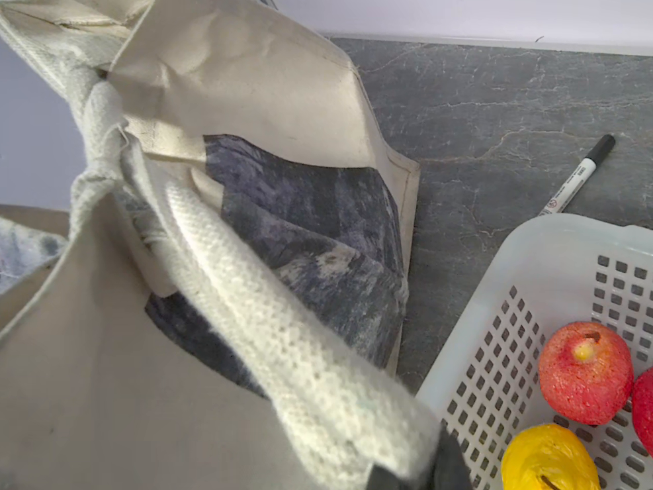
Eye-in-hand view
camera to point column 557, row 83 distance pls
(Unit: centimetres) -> Its depth is about 44.7 cm.
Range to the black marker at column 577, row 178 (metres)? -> Roughly 0.363 m.
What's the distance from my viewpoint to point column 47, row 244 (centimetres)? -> About 21.2 cm.
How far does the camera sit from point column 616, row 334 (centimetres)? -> It's roughly 25.5 cm from the lens.
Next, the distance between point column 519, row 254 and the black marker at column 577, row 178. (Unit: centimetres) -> About 16.5 cm apart.
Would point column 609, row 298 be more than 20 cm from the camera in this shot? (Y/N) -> Y.
